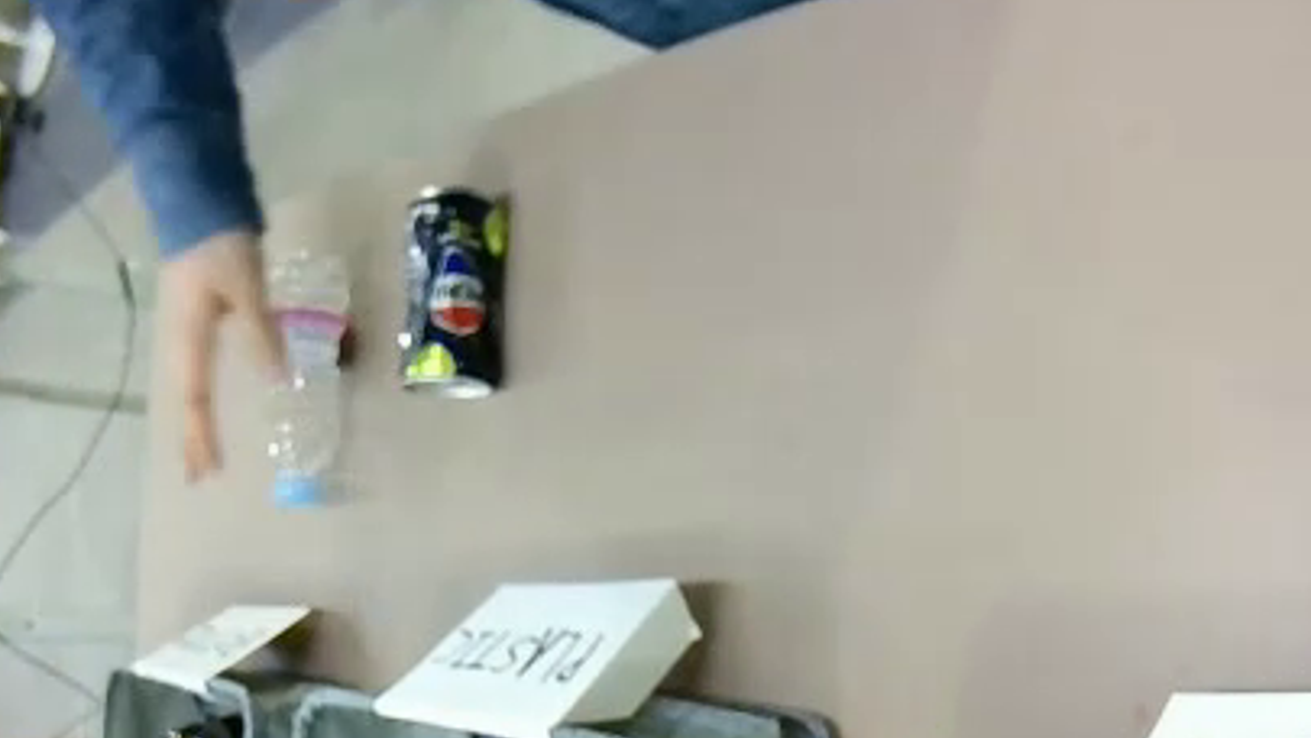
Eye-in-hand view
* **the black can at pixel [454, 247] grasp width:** 5 cm.
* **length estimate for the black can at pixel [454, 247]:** 12 cm.
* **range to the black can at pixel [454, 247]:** 64 cm.
